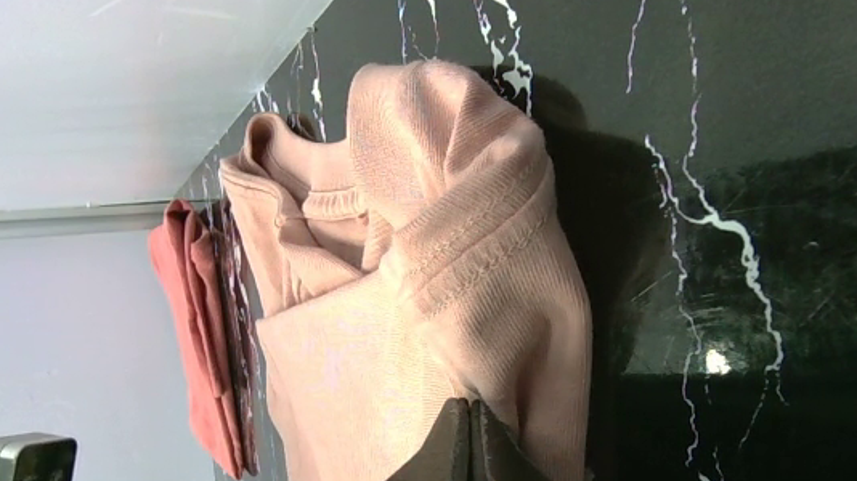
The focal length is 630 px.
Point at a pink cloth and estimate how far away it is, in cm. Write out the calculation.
Position in the image: (180, 242)
Opposite edges: (173, 201), (217, 462)
Size in the image = √((217 − 173)² + (462 − 201)²) = 265 px
Actual size ≈ 24.2 cm
Distance from the camera = focal length × actual size / size in the image = 630 × 24.2 / 265 = 57.5 cm
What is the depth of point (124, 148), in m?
0.42
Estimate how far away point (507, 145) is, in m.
0.12
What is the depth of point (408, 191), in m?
0.15
